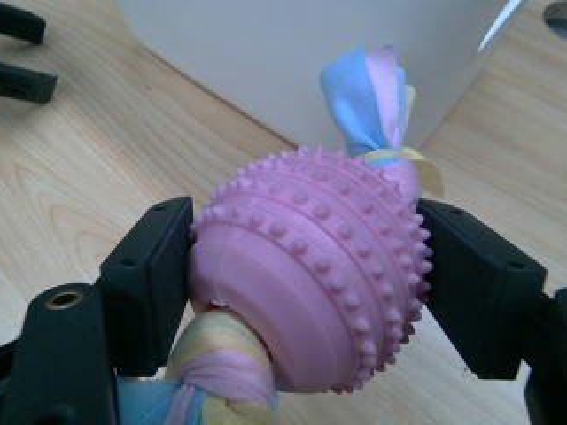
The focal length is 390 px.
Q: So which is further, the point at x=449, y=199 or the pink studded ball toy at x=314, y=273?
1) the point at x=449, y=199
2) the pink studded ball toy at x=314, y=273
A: 1)
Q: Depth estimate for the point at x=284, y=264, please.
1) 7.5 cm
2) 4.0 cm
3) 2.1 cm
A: 1)
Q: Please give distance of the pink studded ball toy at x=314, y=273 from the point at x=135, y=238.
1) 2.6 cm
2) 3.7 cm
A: 2)
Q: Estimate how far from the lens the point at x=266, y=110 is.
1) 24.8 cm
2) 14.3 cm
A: 1)
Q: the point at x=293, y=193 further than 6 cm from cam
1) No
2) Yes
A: 2)
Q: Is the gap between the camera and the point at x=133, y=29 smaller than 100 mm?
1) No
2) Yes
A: 1)
